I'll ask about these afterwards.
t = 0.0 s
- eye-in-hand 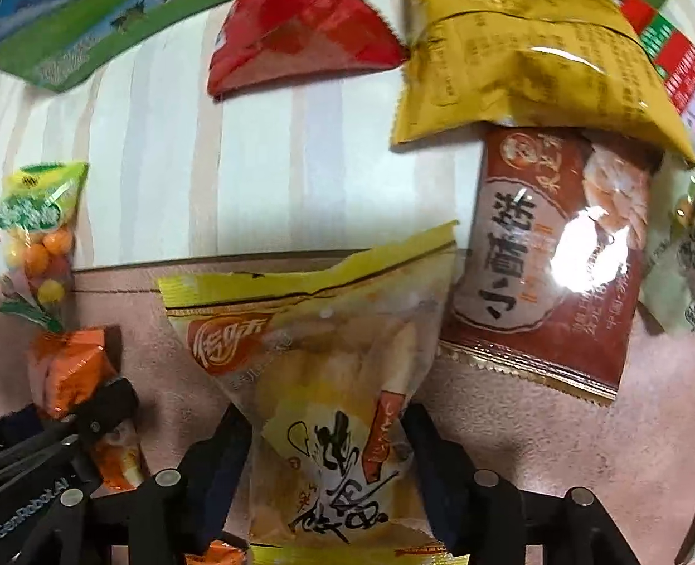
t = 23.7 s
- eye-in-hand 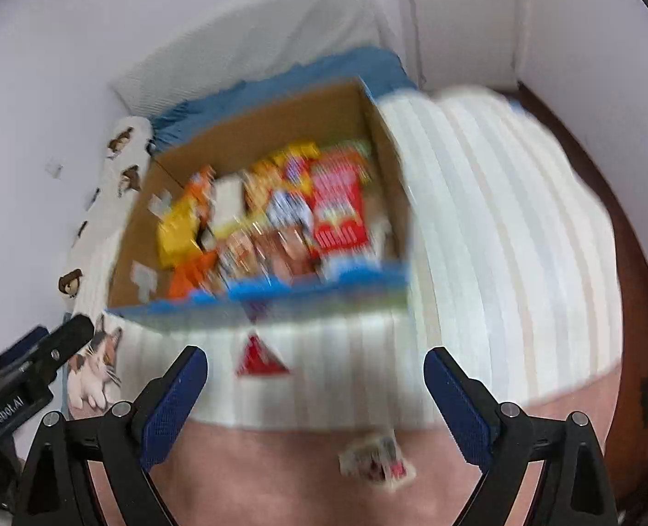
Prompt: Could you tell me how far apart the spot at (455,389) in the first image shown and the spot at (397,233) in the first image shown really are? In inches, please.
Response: In the real scene, the spot at (455,389) in the first image shown and the spot at (397,233) in the first image shown are separated by 1.8 inches, point to point.

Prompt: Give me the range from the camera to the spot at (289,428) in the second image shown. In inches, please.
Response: From the lens, the spot at (289,428) in the second image shown is about 9.6 inches away.

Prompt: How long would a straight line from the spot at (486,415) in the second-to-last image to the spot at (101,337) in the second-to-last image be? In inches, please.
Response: The estimated distance from the spot at (101,337) in the second-to-last image to the spot at (486,415) in the second-to-last image is 5.7 inches.

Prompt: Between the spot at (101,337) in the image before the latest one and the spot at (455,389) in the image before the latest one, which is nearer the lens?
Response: Comparing the spot at (455,389) in the image before the latest one and the spot at (101,337) in the image before the latest one, the smaller distance from the camera belongs to the spot at (455,389) in the image before the latest one.

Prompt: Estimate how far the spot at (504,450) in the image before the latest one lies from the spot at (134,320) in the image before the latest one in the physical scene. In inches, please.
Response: distance from the spot at (134,320) in the image before the latest one to the spot at (504,450) in the image before the latest one is roughly 5.5 inches

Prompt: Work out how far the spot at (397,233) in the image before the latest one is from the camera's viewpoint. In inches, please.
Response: The camera depth at the spot at (397,233) in the image before the latest one is 3.8 inches.

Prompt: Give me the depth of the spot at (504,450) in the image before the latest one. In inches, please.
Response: The distance from the camera to the spot at (504,450) in the image before the latest one is 3.3 inches.

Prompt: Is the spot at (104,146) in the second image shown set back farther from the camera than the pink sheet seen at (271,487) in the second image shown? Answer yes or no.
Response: yes

